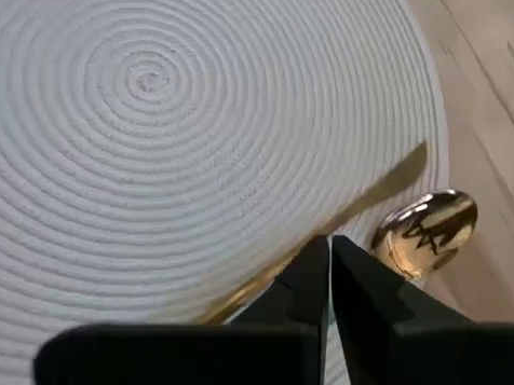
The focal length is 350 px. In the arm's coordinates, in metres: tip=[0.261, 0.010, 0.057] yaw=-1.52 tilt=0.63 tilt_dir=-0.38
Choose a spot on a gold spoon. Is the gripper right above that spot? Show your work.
Gold spoon: pixel (430, 224)
Where the gripper would land: (278, 257)
Error right in the picture ≈ 0.084 m
Error up in the picture ≈ 0.018 m
Picture right, in the arm's axes = (cos(yaw), sin(yaw)) = (cos(-1.52), sin(-1.52)) = (0.051, -0.999)
Picture up, in the arm's axes = (-sin(yaw), cos(yaw)) = (0.999, 0.051)
Move = error right * picture right + error up * picture up = 0.084 * (0.051, -0.999) + 0.018 * (0.999, 0.051) = (0.022, -0.083) m
Goal = tip + move = (0.261, 0.010) + (0.022, -0.083) = (0.283, -0.073) m
Distance to move = sqrt(0.022^2 + (-0.083)^2) = 0.086 m
Lined up (within 0.02 m)? 0.086 >= 0.02, so no
